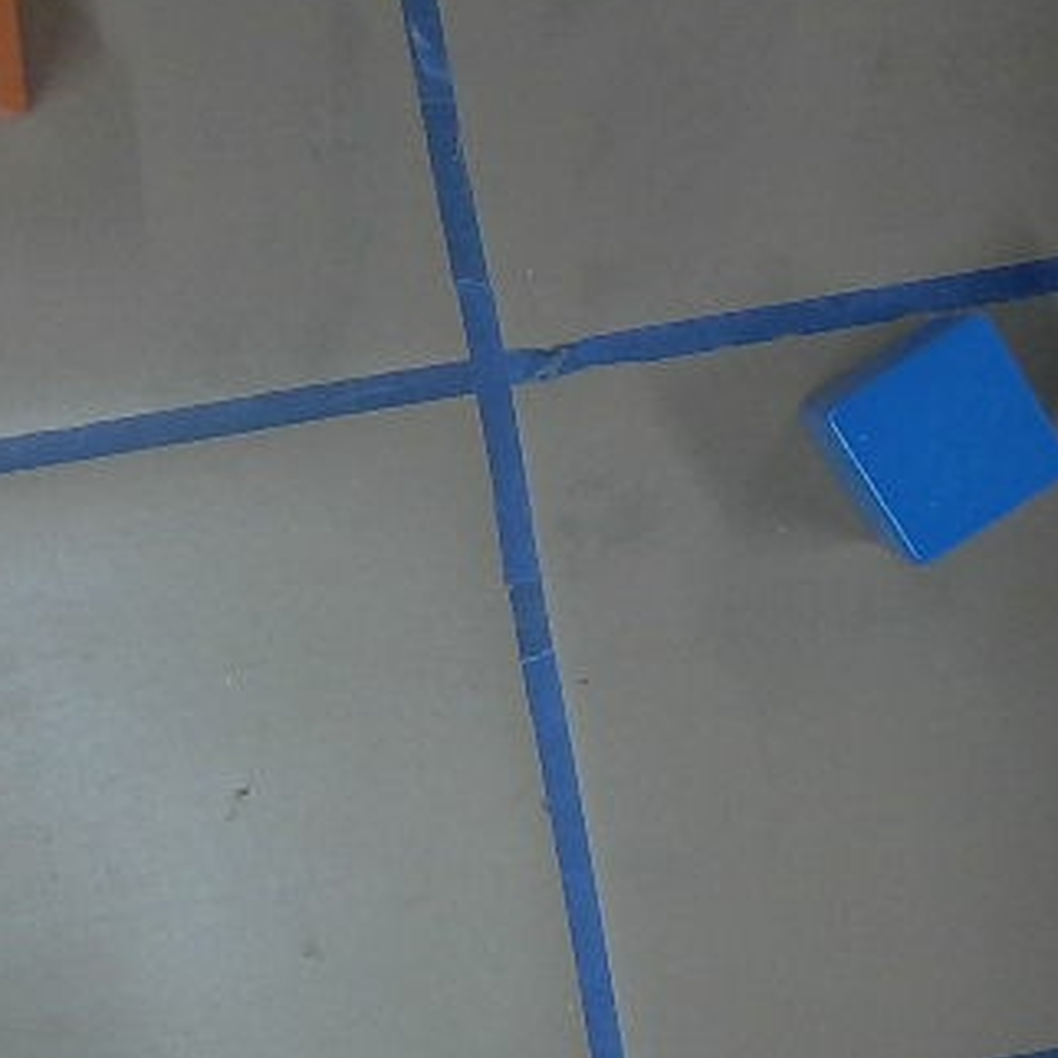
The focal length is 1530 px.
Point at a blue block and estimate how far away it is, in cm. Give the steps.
Location: (938, 438)
Endpoints: (853, 491), (1025, 382)
Size in the image = sqrt((1025 - 853)^2 + (491 - 382)^2) = 204 px
Physical size ≈ 5.2 cm
Distance from the camera = focal length * physical size / size in the image = 1530 * 5.2 / 204 = 39.0 cm
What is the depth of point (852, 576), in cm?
45.2
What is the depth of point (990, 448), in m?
0.398
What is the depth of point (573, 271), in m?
0.437
